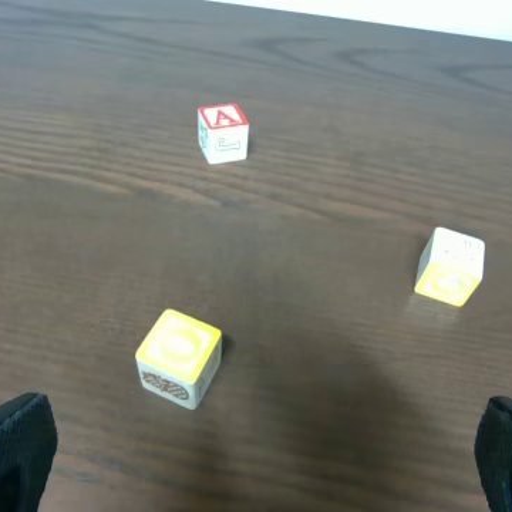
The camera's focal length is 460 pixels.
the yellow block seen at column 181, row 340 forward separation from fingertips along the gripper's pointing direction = 10.1 centimeters
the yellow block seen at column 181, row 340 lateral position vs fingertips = left 3.6 centimeters
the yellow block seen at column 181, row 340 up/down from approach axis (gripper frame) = down 5.4 centimeters
